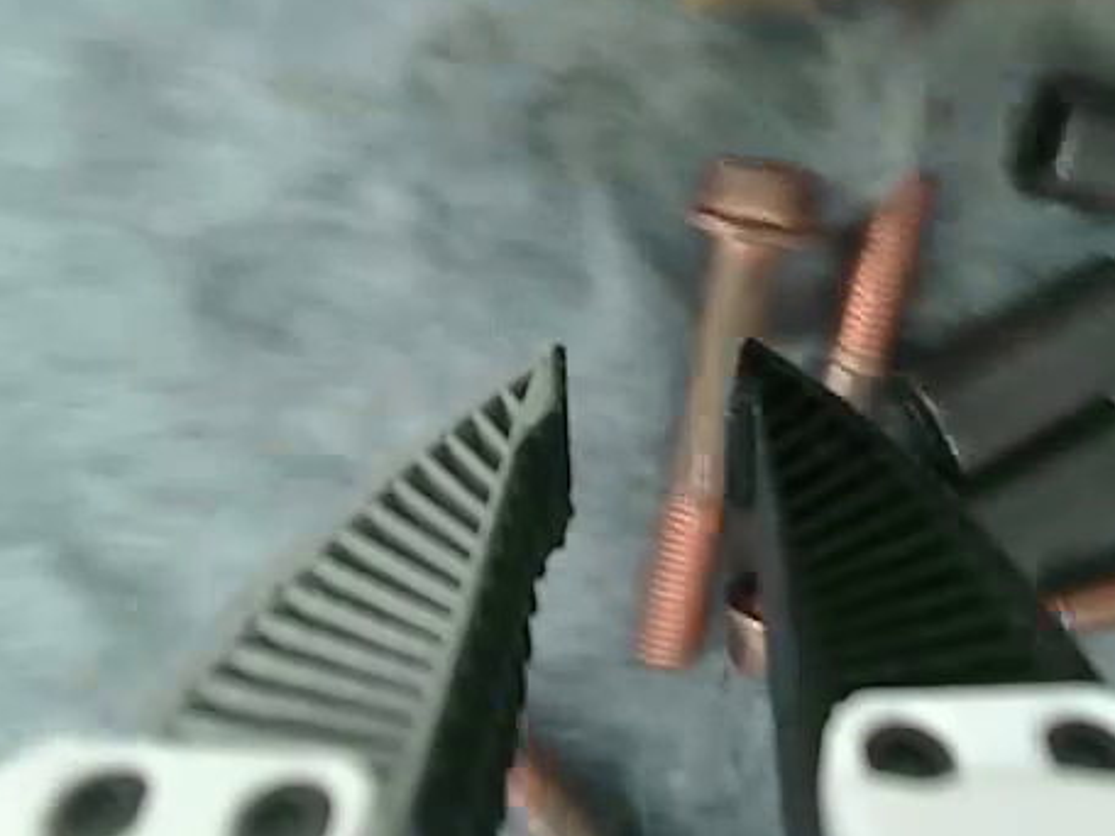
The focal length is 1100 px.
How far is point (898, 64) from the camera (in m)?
0.154
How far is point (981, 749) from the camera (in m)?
0.073
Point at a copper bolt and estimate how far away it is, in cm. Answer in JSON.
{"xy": [759, 204], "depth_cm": 14.2}
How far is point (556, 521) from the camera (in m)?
0.121
